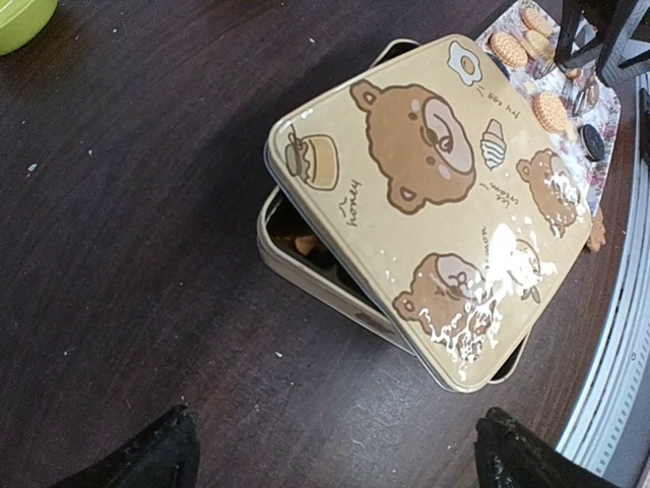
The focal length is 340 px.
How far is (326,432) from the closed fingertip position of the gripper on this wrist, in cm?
13.9

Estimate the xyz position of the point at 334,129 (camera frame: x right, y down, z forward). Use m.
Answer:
(0.000, -0.066, 0.174)

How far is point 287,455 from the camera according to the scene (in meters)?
0.205

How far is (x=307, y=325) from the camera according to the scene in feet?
0.726

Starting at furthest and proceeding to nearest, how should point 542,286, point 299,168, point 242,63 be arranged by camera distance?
point 242,63, point 542,286, point 299,168

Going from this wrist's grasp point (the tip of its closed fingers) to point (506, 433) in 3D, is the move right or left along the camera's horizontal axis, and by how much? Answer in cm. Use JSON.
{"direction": "right", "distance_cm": 4.5}

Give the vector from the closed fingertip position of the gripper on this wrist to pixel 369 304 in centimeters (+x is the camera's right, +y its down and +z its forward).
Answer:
(1.7, -2.7, 8.4)

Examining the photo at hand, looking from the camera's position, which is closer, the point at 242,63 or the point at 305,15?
the point at 242,63

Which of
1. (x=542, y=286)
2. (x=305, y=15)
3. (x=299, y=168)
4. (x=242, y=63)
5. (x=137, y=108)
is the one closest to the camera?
(x=299, y=168)

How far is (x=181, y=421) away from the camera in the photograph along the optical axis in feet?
0.278

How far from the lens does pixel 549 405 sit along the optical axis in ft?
0.856

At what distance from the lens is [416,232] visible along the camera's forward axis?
0.177 m

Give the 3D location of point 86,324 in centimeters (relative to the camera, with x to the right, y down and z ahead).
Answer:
(-16.6, 4.7, 18.5)

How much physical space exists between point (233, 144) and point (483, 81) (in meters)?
0.183

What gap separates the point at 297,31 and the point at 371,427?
32.2 cm

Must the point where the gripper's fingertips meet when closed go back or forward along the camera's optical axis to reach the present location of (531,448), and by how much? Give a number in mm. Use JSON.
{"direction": "back", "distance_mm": 29}

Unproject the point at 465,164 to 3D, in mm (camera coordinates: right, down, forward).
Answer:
(79, -54, 191)

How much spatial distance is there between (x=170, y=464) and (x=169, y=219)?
169 mm

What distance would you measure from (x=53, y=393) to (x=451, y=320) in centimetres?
26.7

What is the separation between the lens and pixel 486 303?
18.0cm

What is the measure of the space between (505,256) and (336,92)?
0.449 feet

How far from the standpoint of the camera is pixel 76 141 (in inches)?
7.78

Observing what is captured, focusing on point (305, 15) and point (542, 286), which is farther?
point (305, 15)

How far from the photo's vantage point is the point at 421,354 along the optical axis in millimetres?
167

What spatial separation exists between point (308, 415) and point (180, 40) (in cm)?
30.7

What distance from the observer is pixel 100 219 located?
0.197m

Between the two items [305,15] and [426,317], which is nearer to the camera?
[426,317]
